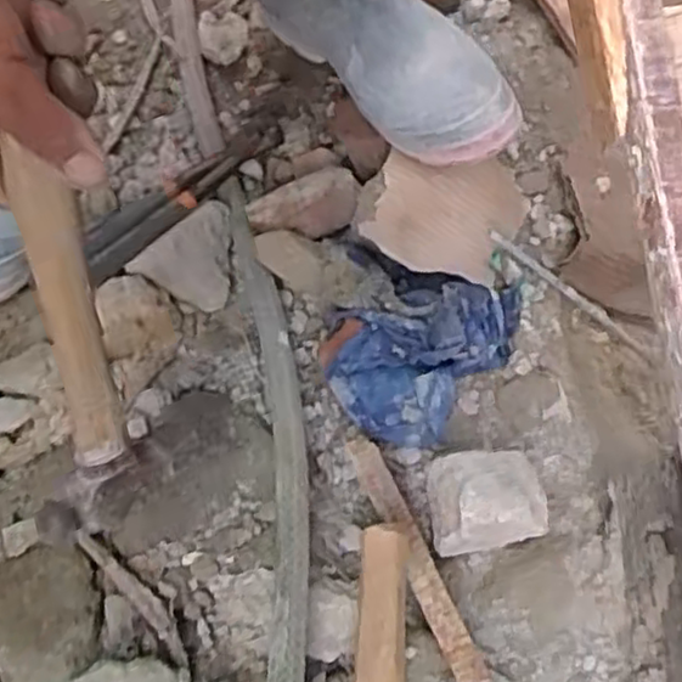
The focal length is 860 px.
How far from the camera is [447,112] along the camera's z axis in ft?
1.997

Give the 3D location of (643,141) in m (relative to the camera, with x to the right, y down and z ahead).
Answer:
(0.147, -0.097, 0.411)

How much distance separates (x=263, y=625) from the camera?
54.2 cm

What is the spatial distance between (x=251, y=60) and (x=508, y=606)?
0.521m

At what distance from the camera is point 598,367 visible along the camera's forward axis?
2.354 feet

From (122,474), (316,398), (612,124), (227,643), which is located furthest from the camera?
(316,398)

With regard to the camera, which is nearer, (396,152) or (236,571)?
(236,571)

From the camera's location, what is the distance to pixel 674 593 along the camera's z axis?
0.480 meters

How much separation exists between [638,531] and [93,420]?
0.321 m

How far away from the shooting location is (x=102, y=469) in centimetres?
45.3

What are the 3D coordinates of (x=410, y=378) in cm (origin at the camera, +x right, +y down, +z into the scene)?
(4.8, 2.6, 58.6)

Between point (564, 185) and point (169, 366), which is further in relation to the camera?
point (564, 185)

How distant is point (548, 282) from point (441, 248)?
9.9 centimetres

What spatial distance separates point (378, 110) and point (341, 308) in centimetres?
15.5

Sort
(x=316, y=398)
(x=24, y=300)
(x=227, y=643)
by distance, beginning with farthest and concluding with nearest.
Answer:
(x=24, y=300) > (x=316, y=398) > (x=227, y=643)

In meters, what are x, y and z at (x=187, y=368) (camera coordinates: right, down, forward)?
(-0.111, 0.020, 0.627)

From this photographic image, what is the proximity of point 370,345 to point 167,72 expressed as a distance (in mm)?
358

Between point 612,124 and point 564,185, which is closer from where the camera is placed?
point 612,124

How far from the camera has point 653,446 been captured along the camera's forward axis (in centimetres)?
71.7

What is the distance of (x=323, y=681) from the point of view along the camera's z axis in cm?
53.9

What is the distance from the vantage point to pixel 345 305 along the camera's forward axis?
0.605 meters

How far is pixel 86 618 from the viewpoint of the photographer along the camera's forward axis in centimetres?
54.0

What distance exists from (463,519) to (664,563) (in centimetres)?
12.0
